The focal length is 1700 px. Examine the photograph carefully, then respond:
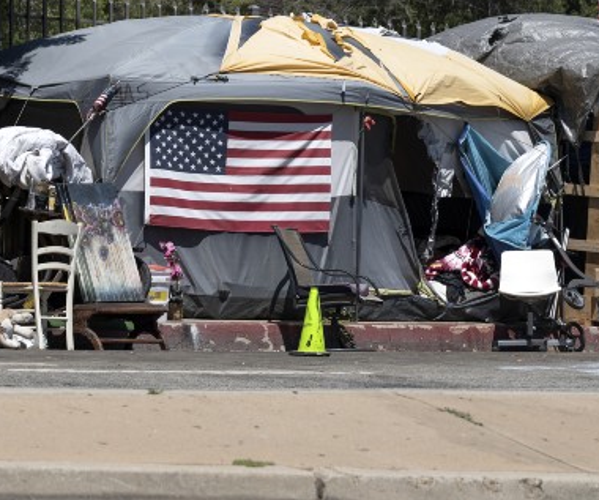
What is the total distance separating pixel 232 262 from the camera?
17064 mm

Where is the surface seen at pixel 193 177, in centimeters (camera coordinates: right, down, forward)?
(-106, -72, 1700)

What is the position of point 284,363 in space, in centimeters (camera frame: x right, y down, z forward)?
(-12, 91, 1372)

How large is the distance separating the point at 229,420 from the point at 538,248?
953 centimetres

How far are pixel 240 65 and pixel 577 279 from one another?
4.14m

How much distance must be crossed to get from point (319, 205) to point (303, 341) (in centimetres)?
235

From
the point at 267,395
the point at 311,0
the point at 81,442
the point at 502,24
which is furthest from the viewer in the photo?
the point at 311,0

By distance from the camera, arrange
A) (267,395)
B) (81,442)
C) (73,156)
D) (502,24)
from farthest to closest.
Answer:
(502,24)
(73,156)
(267,395)
(81,442)

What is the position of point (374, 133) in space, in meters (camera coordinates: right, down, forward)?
(0.77, -1.20, 17.52)

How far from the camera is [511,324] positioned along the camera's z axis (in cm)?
1753

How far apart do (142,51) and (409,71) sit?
9.06 feet

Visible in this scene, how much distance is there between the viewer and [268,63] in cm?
1723

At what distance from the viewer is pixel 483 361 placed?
47.7 ft

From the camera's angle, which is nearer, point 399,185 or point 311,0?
point 399,185

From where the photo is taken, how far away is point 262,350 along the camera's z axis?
54.2 ft

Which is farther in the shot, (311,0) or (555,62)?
(311,0)

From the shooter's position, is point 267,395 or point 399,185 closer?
point 267,395

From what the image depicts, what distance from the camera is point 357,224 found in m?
17.3

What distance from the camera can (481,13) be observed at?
41766mm

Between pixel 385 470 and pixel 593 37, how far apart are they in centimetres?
1175

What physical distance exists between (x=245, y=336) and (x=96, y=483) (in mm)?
9492

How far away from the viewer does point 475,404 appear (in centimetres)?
982

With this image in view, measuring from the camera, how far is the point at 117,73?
17.1m
